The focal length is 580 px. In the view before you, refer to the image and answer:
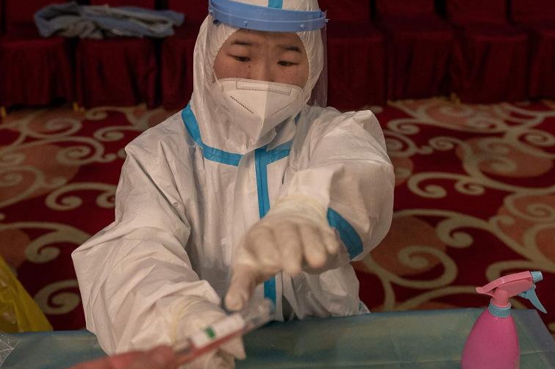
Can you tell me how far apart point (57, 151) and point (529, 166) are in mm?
2882

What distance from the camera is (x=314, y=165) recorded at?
3.48 feet

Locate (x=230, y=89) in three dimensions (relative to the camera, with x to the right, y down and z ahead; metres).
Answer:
(-0.09, -0.19, 1.15)

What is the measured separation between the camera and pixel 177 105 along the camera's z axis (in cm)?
418

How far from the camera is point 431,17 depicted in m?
4.39

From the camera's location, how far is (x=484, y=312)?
3.43ft

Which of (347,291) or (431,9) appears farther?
(431,9)

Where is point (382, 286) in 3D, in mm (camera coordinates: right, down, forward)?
(445, 432, 2431)

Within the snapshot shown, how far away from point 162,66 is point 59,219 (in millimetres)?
1590

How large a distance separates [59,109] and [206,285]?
372cm

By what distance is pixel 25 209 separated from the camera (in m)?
2.98

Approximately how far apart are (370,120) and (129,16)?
3.27 m

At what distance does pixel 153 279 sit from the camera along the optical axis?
3.07ft

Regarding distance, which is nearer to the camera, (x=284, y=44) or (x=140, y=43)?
(x=284, y=44)

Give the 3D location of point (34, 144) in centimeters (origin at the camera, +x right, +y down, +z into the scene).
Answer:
(-156, -26, 370)

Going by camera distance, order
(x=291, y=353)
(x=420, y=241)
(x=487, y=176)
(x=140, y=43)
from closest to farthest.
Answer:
1. (x=291, y=353)
2. (x=420, y=241)
3. (x=487, y=176)
4. (x=140, y=43)

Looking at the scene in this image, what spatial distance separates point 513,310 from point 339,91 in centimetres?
305

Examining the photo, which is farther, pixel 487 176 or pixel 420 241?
pixel 487 176

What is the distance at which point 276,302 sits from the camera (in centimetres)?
123

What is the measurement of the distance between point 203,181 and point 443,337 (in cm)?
60

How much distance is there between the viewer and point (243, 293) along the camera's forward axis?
72cm

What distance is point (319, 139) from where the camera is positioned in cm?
120

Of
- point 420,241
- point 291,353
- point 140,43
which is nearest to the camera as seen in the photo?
point 291,353
